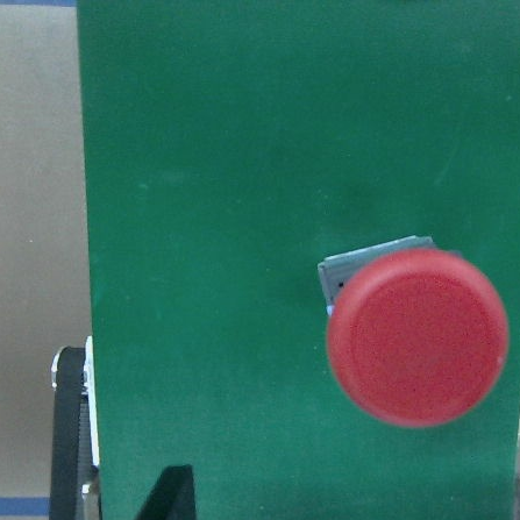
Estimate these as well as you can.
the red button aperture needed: 47 mm
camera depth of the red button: 137 mm
